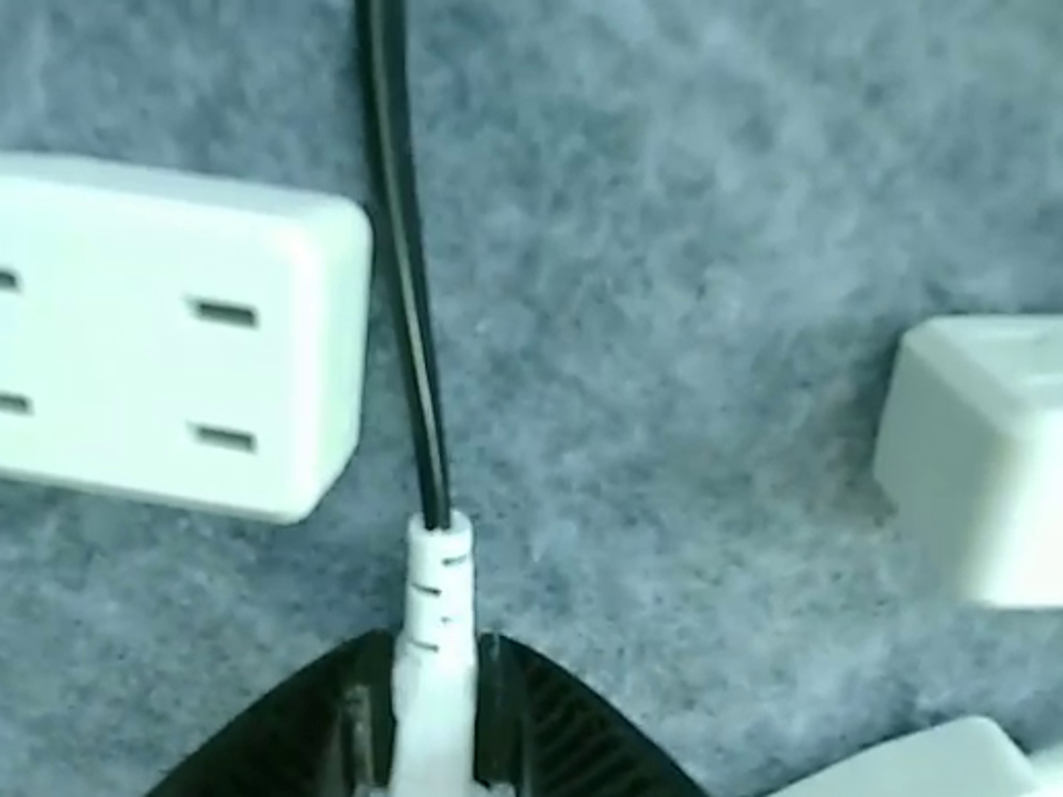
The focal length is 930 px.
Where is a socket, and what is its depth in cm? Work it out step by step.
Position in the image: (85, 333)
Edge pixels: (56, 484), (104, 161)
Apparent size = √((104 - 56)² + (484 - 161)²) = 327 px
Actual size ≈ 3.3 cm
Depth = focal length × actual size / apparent size = 930 × 3.3 / 327 = 9.4 cm
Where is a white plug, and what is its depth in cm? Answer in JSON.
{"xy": [430, 713], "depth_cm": 11.2}
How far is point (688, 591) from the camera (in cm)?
12.3
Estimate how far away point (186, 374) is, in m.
0.089
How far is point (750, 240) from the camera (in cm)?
10.5
